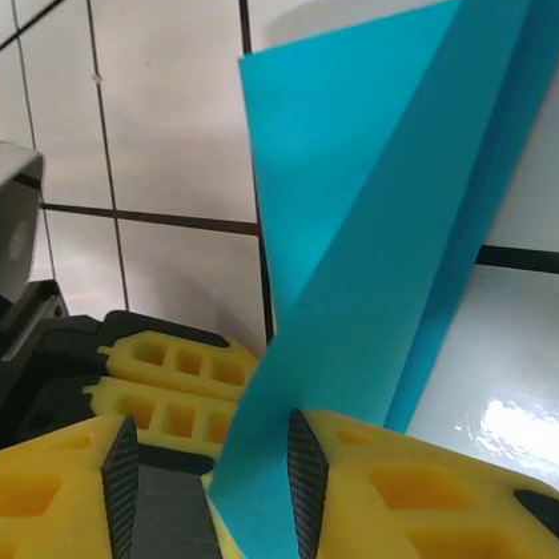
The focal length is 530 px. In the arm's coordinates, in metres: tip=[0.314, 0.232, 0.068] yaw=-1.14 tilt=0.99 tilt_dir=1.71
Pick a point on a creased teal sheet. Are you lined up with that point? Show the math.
Creased teal sheet: pixel (410, 160)
Where the gripper would land if lowered straight down: (402, 360)
Gap right in the image ≈ 0.018 m
Gap up in the image ≈ 0.048 m
Image right, in the arm's axes = (cos(yaw), sin(yaw)) = (cos(-1.14), sin(-1.14)) = (0.418, -0.909)
Image up, in the arm's axes = (-sin(yaw), cos(yaw)) = (0.909, 0.418)
Move = gap right * image right + gap up * image up = 0.018 * (0.418, -0.909) + 0.048 * (0.909, 0.418) = (0.051, 0.004) m
New position = tip + move = (0.314, 0.232) + (0.051, 0.004) = (0.365, 0.236) m
Length of the move = sqrt(0.051^2 + 0.004^2) = 0.051 m
Lined up (within 0.02 m)? 0.051 >= 0.02, so no
